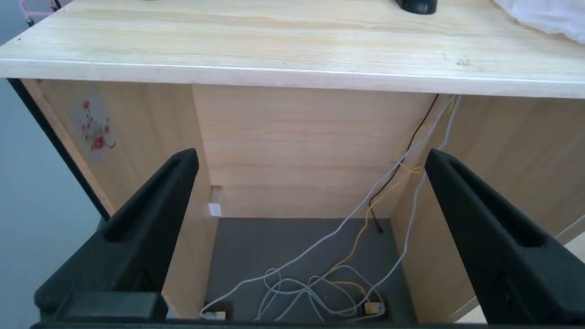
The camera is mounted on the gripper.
I want the one farther from the camera, the spot at [147, 132] or the spot at [324, 181]. Answer: the spot at [324, 181]
Where along the depth axis is the spot at [347, 307], counting from the camera? Measure in cm. Answer: 107.4 cm
Order the spot at [226, 62] and the spot at [550, 151] by distance to the camera: which is closest? Answer: the spot at [226, 62]
distance camera the spot at [259, 161]
Measure in cm. Answer: 104.5 cm
